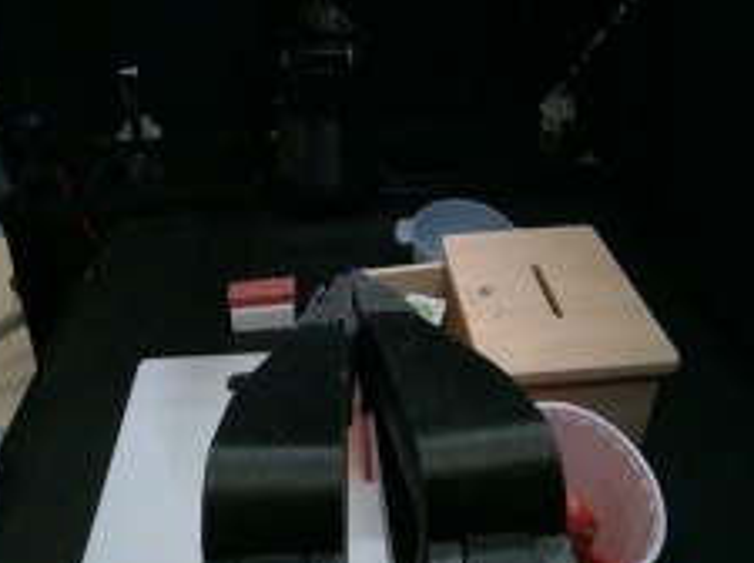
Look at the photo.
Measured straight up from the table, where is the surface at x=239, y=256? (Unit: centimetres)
About 0.0cm.
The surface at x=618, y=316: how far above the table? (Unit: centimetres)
About 11.2cm.
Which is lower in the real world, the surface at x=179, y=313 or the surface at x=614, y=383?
The surface at x=179, y=313.
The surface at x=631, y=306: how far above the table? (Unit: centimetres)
About 11.1cm.
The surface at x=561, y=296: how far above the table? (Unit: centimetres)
About 11.2cm.
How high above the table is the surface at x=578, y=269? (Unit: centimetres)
About 11.2cm.
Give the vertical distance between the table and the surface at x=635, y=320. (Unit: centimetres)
About 11.2cm.
